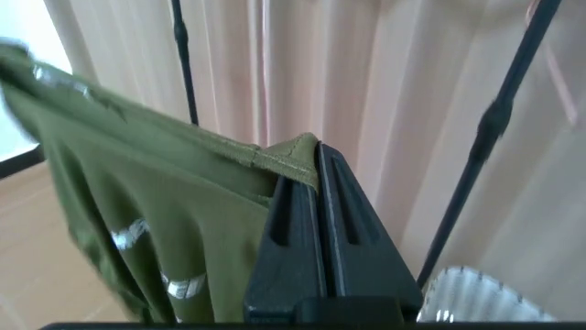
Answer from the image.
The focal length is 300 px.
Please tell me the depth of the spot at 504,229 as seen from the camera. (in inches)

29.1in or so.

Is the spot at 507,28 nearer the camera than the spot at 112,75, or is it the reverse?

The spot at 507,28 is in front.

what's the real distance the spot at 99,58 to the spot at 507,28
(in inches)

My estimate is 50.8in.

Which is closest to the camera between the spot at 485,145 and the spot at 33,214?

the spot at 485,145

